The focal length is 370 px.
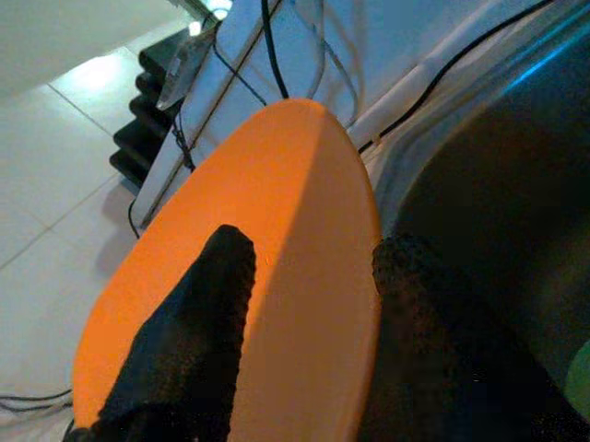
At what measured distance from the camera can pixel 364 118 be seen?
445 mm

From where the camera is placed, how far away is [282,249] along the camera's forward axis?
6.46 inches

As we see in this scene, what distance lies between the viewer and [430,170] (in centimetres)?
29.6

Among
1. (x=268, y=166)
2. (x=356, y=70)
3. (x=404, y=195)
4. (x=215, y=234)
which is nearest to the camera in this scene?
(x=215, y=234)

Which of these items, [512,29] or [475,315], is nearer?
[475,315]

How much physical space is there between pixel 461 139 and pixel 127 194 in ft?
2.716

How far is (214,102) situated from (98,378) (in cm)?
38.3

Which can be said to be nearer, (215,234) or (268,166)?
(215,234)

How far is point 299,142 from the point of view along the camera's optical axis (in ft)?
0.607

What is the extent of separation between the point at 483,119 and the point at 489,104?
1.1 cm

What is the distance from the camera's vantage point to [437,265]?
82 mm

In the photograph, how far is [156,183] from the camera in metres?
0.704

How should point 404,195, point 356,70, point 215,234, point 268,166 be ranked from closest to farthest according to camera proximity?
point 215,234 < point 268,166 < point 404,195 < point 356,70

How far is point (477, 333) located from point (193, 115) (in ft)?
1.737

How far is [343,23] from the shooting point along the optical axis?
38.8cm

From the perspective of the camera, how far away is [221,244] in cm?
9.0

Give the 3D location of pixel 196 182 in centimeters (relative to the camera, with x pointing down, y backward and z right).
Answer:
(-2.2, -27.0, -7.3)

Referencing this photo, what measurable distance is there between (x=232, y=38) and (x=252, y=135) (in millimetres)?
254

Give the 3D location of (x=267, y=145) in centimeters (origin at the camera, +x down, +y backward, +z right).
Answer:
(-3.9, -21.4, -1.6)

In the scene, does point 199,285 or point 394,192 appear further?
point 394,192

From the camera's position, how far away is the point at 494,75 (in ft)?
0.948

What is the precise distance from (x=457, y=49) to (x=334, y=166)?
0.940 ft

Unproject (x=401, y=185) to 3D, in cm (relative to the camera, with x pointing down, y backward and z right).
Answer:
(-2.3, -31.7, 9.3)
